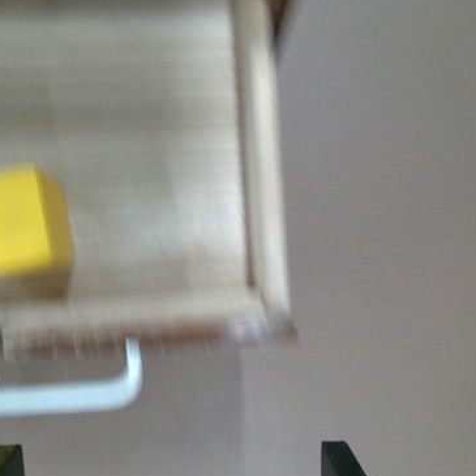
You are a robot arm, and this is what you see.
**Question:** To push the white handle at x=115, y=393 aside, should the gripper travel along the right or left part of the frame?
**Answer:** left

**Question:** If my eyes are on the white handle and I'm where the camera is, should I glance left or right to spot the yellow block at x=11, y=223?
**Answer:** left

